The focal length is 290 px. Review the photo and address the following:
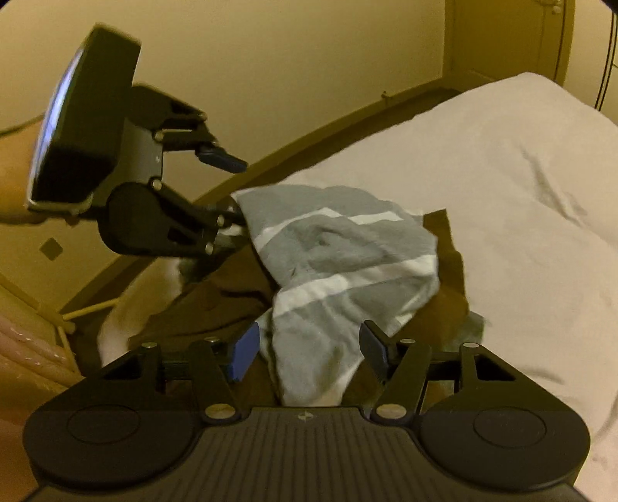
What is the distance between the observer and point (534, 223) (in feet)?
1.065

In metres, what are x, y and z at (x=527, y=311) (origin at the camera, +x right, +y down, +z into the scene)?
(0.262, 0.055, 0.275)

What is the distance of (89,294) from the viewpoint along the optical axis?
3.426 ft

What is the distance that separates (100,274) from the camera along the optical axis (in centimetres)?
103.6

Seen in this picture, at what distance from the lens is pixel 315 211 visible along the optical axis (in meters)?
0.239

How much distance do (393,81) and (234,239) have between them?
1.566 meters

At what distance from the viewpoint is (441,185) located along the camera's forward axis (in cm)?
37.9

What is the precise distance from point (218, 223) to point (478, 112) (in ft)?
1.860

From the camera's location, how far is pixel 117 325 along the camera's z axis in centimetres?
31.6

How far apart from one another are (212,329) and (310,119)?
1258mm

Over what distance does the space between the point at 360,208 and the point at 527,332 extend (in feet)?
0.817

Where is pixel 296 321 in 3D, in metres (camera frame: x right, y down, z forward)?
(-0.011, 0.038, 0.198)

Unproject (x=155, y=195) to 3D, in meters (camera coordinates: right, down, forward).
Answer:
(-0.109, -0.049, 0.175)

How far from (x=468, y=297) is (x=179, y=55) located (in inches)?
41.46

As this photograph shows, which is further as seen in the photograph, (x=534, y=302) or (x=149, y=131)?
(x=534, y=302)

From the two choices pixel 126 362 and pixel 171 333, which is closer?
pixel 126 362

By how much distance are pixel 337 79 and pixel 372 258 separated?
1.282 meters

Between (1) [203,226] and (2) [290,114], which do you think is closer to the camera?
(1) [203,226]

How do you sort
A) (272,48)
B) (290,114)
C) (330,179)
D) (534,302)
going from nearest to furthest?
(534,302), (330,179), (272,48), (290,114)

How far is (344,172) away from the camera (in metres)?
0.406

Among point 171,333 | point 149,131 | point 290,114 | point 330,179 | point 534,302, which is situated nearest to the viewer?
point 149,131

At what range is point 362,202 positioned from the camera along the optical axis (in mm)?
264

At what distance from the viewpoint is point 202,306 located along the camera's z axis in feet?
0.746
